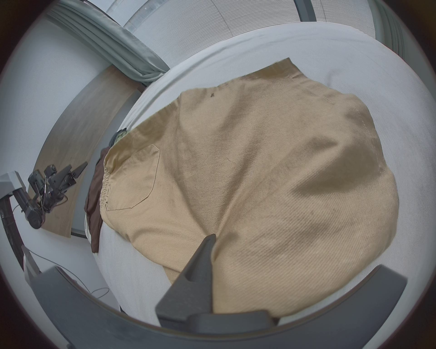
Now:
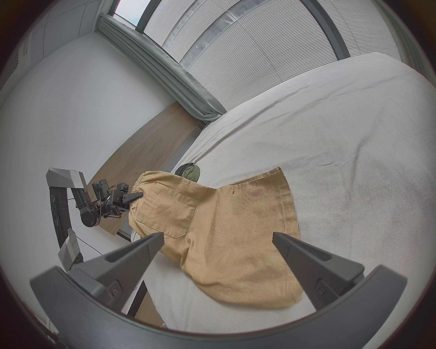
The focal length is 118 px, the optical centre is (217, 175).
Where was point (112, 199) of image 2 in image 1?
moved
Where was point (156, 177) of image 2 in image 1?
moved
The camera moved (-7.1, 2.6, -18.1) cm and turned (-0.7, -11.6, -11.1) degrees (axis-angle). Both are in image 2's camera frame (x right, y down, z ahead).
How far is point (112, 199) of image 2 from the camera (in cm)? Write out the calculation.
Same point in image 1: it moved, so can't triangulate
Depth ≈ 24.9 cm
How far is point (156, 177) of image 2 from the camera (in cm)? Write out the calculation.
Same point in image 1: it moved, so can't triangulate
Depth ≈ 31.9 cm
